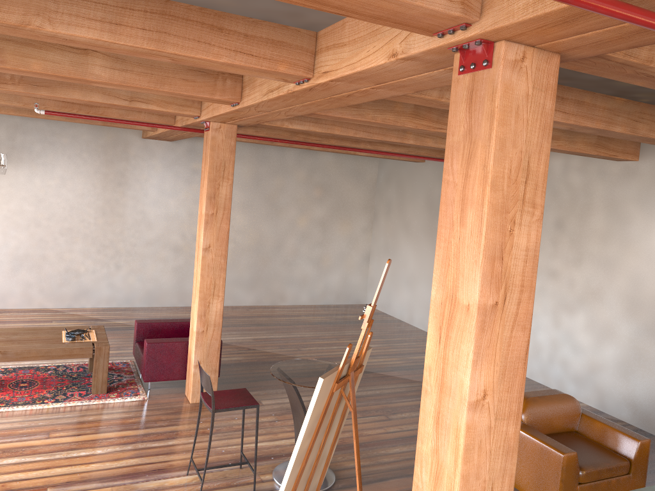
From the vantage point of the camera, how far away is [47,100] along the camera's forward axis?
6651 mm

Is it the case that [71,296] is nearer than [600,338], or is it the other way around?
[600,338]

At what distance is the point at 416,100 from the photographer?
381 centimetres

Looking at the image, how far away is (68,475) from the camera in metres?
4.55

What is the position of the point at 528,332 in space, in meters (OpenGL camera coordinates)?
(0.80, -0.45, -2.25)

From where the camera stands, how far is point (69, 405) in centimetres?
588

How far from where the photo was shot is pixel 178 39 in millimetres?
2994

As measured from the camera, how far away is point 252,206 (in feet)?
36.7

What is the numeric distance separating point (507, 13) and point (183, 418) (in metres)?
5.22

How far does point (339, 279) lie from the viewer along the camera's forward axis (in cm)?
1217

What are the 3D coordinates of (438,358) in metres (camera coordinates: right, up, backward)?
(0.45, -0.57, -2.32)

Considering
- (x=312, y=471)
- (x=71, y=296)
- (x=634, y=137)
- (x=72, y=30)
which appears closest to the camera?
(x=72, y=30)

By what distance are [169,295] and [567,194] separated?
23.3ft

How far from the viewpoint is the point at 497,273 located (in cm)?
216

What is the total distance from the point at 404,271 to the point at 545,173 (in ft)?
29.8

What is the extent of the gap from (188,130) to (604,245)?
5.37 m

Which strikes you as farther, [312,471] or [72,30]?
[312,471]

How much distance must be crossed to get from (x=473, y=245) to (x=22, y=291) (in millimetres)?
9434

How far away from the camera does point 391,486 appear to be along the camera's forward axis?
482 centimetres

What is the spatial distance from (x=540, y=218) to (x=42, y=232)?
934 cm

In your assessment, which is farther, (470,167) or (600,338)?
(600,338)

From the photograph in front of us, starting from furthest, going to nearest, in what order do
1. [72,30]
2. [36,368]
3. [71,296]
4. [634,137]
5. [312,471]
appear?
1. [71,296]
2. [36,368]
3. [634,137]
4. [312,471]
5. [72,30]

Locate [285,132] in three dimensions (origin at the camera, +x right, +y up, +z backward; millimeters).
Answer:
(-588, 1217, -7956)
